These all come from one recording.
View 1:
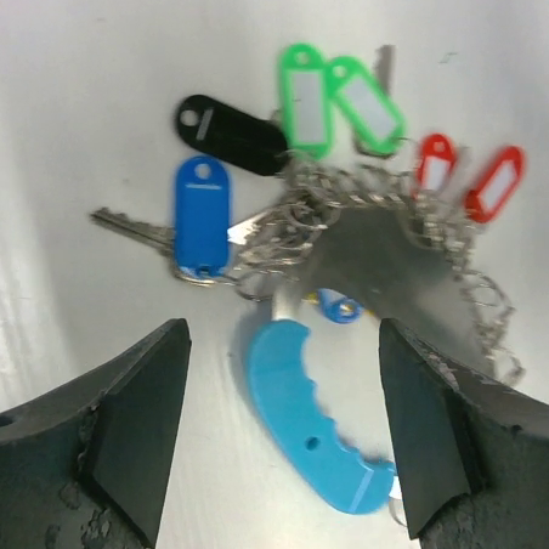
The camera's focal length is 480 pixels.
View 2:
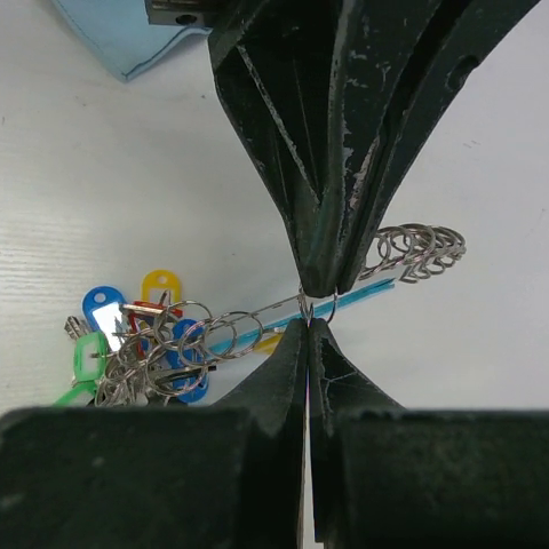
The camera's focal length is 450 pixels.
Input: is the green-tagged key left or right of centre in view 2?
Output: left
